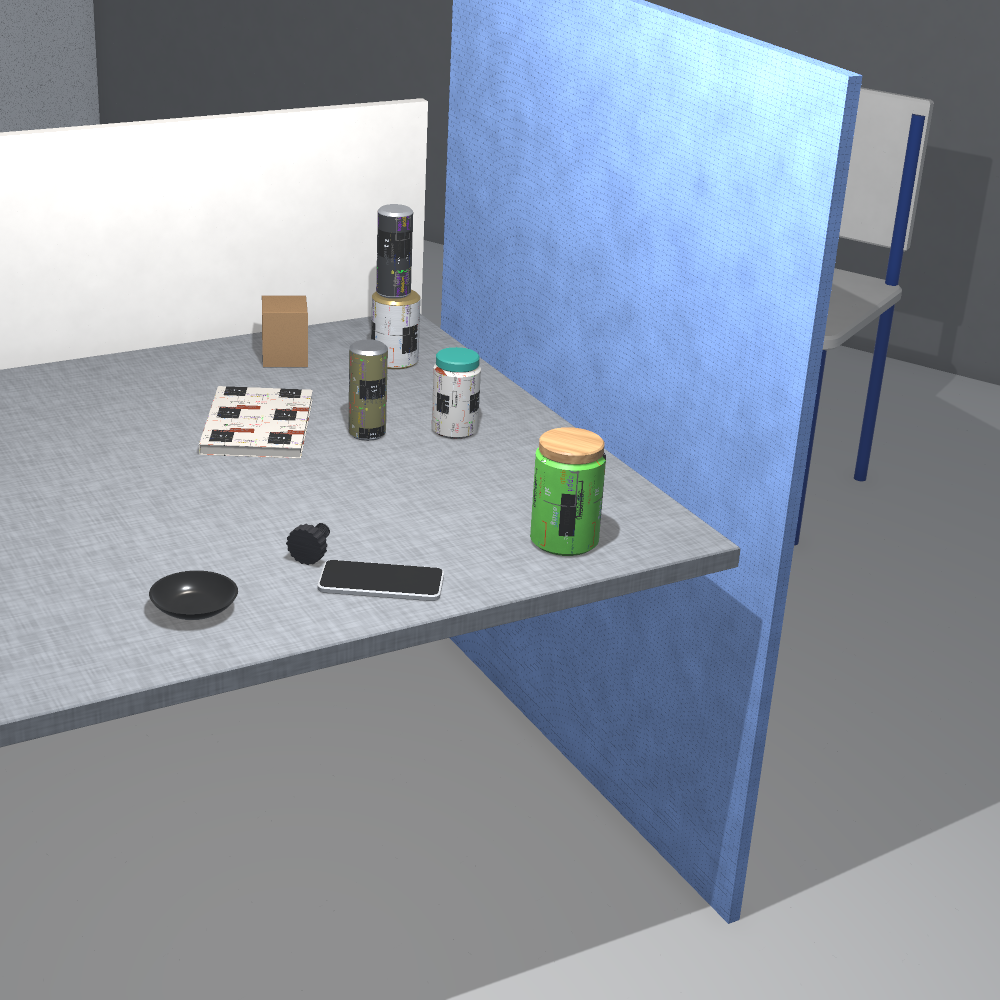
- nearer of the can near 397,328 and the bolt near 308,543: the bolt
- depth order point 322,534 vs point 396,71 - farther: point 396,71
- point 585,439 depth value: 6.8 ft
- depth reading for point 357,382: 7.7 ft
- range the bolt near 308,543 to the can near 397,328: 2.1 ft
- dist point 111,433 to point 402,464: 1.3 ft
- point 322,534 ↔ point 357,382 distance: 1.2 ft
- point 111,433-to-point 332,318 depth gap: 1.4 ft
